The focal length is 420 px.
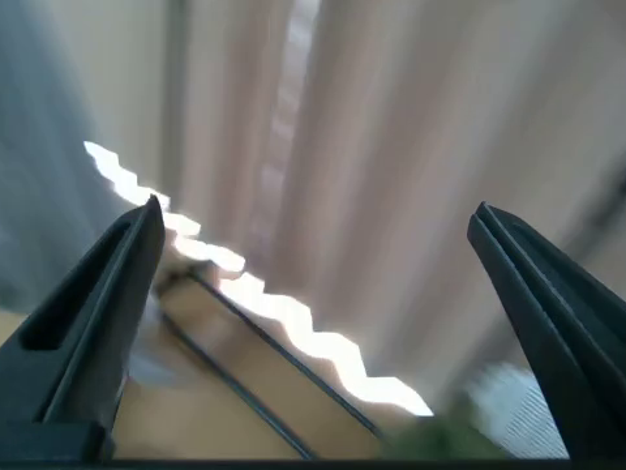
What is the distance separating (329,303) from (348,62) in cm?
58.6

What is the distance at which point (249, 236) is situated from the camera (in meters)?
1.127

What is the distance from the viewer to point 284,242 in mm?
1061

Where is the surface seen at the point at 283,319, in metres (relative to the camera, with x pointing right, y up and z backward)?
(-0.082, -0.228, -1.148)

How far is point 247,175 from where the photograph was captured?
1.015 m

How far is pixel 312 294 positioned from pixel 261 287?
0.173 metres

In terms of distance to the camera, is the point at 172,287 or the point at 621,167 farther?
the point at 172,287

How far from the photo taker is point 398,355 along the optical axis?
1.048m

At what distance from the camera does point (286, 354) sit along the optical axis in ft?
3.536

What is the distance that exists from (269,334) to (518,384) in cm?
60.0

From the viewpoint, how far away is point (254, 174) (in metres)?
1.002

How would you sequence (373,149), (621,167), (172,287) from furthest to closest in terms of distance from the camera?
(172,287)
(373,149)
(621,167)

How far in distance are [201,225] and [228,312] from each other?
0.868 ft

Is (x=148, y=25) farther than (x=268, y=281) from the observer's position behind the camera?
No

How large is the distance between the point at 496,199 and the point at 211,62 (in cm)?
63.6

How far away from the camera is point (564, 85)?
24.14 inches

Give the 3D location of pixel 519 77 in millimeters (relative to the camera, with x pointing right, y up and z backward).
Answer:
(301, 230, -635)

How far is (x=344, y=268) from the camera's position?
997 millimetres

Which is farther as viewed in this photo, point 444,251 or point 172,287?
point 172,287

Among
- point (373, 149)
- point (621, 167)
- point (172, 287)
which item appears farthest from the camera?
point (172, 287)

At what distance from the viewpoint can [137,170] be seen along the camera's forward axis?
124.2 centimetres

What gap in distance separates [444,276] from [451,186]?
0.198 metres

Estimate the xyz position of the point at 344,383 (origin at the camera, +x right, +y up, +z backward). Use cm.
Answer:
(7.7, -36.5, -105.1)
